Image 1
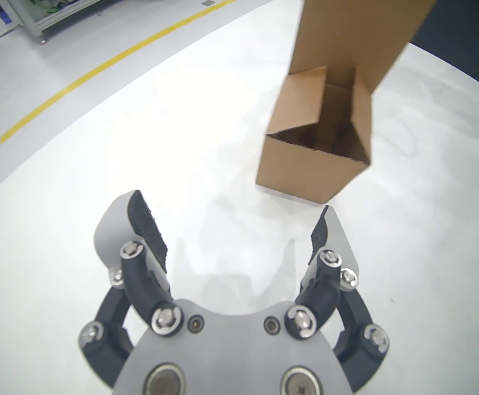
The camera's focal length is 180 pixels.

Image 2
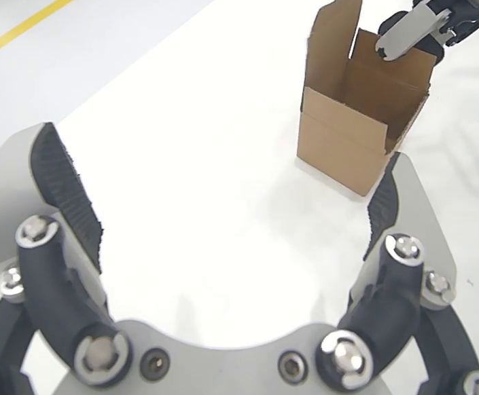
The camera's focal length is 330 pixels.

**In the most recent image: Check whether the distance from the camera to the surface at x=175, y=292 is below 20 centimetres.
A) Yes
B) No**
B

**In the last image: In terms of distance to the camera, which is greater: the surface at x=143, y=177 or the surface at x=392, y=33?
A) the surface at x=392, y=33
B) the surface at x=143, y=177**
B

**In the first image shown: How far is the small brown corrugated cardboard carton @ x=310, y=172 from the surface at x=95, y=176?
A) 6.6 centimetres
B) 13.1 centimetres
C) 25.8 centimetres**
C

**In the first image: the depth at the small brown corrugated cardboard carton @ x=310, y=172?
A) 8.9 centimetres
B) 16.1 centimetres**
B

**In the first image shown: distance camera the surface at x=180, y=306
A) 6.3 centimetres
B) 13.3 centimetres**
A

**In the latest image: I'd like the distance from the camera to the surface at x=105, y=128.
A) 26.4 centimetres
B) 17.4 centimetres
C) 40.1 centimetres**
C

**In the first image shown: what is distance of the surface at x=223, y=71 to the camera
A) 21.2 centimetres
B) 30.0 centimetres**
B

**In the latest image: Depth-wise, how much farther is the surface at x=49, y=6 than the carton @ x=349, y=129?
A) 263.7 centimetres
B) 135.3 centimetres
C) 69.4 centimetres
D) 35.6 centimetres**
B

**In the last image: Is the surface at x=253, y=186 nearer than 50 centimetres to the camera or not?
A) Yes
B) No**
A

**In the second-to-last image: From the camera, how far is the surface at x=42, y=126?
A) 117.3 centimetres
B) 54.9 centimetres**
A

